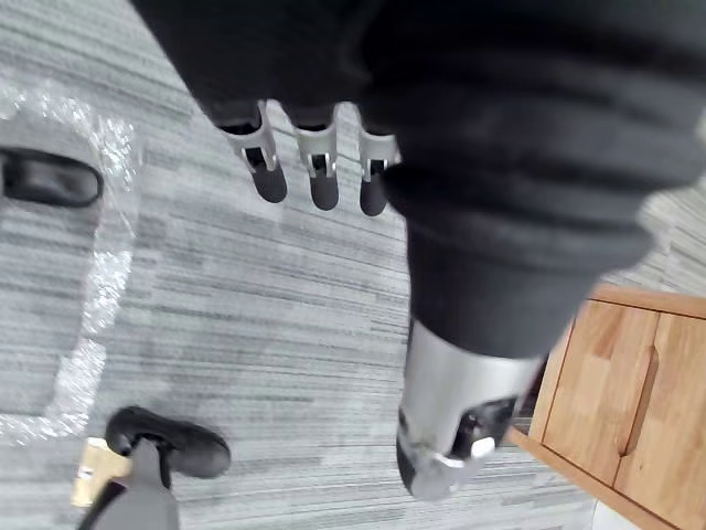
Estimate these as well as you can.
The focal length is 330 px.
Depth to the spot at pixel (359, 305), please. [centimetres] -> ~63 centimetres
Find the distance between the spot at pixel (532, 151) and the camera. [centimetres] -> ~5 centimetres
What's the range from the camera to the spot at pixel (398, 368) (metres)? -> ~0.68 metres
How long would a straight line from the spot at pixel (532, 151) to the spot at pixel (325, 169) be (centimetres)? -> ~12 centimetres
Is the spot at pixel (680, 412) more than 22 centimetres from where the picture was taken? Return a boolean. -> True
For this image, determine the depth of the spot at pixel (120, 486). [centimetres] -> ~41 centimetres
